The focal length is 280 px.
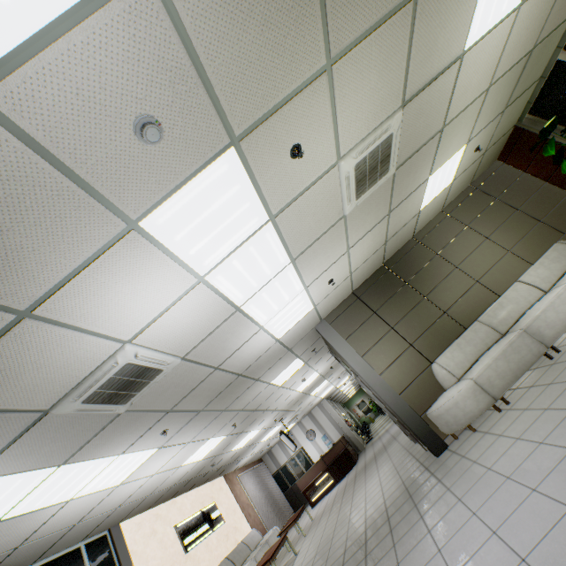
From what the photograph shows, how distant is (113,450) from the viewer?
428cm

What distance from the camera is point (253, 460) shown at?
15.0 meters

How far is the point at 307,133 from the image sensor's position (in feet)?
8.57

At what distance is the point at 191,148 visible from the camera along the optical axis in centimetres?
202

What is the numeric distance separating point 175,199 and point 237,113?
0.79 metres

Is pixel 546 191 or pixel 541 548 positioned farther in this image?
pixel 546 191

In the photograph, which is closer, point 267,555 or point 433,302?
point 433,302

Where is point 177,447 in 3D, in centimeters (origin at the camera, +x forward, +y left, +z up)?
(600, 224, -348)

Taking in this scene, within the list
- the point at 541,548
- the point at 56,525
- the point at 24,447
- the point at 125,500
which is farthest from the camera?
the point at 125,500

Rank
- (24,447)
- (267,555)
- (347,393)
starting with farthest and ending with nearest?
(347,393) → (267,555) → (24,447)

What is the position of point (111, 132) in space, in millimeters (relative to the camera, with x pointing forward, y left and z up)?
(1661, 1004, 885)

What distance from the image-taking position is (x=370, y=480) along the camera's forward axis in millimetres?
7785

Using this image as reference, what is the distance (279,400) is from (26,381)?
780 centimetres

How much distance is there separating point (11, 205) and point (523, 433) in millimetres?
5209

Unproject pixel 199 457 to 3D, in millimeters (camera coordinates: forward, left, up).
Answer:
(7699, 2274, -4752)

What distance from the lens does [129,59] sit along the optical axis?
1.50m

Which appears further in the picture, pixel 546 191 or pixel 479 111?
pixel 546 191

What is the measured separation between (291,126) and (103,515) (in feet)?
26.3

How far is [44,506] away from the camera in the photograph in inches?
160

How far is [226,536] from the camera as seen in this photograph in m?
9.69

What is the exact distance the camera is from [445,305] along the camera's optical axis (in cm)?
605

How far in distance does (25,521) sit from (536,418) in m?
6.92

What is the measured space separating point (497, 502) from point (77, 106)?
451 centimetres
